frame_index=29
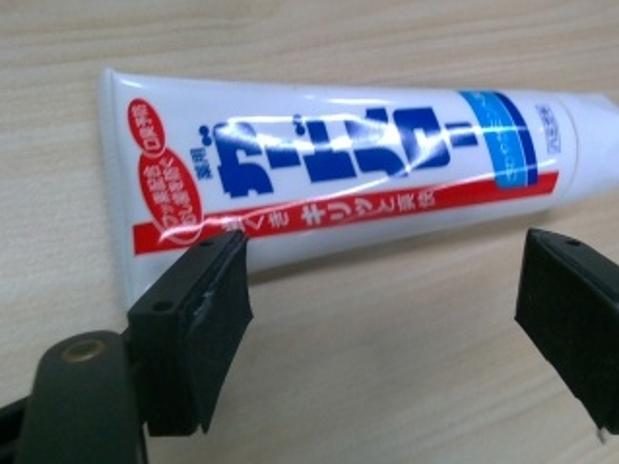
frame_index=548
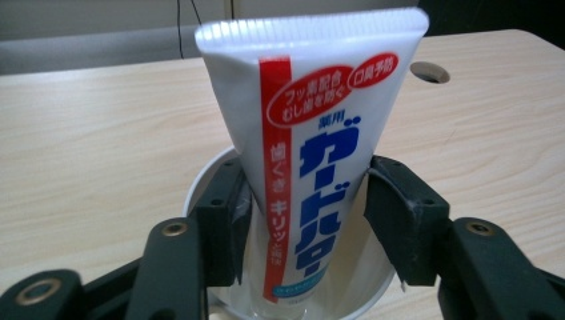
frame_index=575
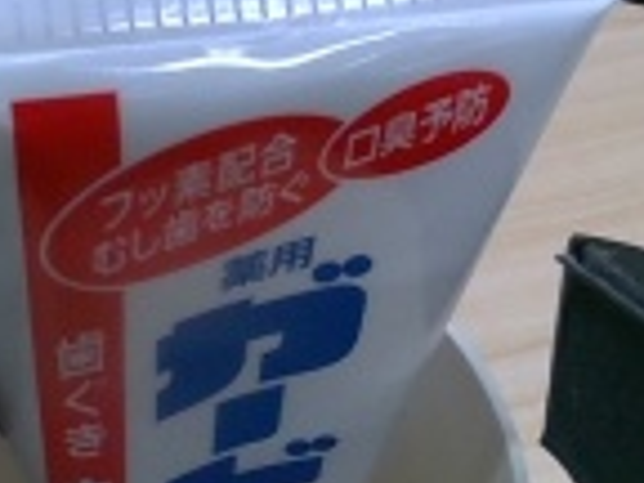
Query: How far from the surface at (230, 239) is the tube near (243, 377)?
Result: 0.6 inches.
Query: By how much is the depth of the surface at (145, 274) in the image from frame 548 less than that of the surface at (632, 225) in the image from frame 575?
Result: 9.3 inches.
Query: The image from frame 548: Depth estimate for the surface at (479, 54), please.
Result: 15.6 inches.
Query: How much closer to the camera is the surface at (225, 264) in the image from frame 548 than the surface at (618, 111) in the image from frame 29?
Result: 2.2 inches.
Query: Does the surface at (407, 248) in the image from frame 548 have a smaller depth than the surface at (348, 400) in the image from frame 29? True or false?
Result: True.
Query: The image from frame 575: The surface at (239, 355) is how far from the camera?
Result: 2.8 inches.
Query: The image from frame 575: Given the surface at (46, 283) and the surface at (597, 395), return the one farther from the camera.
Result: The surface at (597, 395).
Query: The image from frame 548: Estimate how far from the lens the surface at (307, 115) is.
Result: 2.7 inches.
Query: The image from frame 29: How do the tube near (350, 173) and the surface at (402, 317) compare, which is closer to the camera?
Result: The tube near (350, 173).
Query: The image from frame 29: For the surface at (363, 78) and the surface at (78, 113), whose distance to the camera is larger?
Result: The surface at (363, 78).
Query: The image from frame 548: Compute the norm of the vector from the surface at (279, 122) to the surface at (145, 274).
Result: 1.6 inches.
